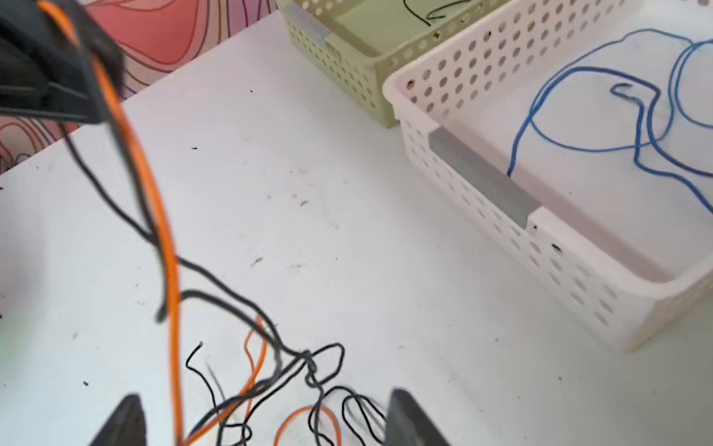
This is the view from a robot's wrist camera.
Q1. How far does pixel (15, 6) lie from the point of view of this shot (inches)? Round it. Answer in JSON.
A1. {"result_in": 3}

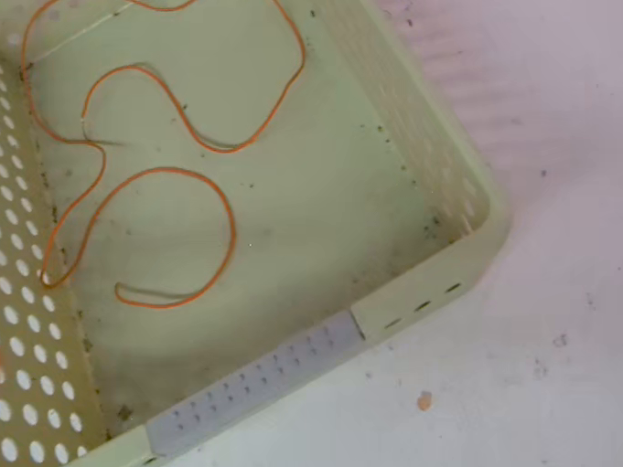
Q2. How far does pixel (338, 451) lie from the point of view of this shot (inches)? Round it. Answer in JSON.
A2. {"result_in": 11}

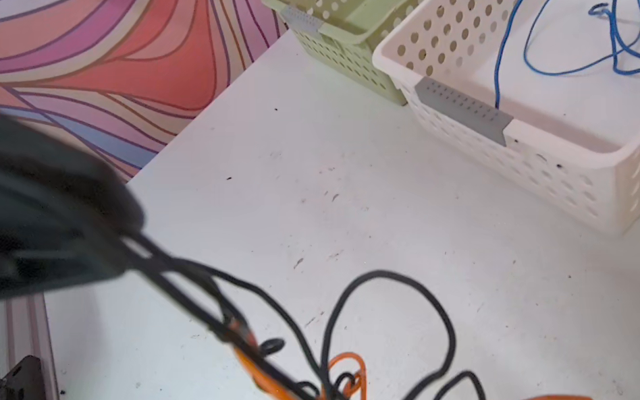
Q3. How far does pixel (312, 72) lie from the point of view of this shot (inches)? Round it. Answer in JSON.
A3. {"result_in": 22}

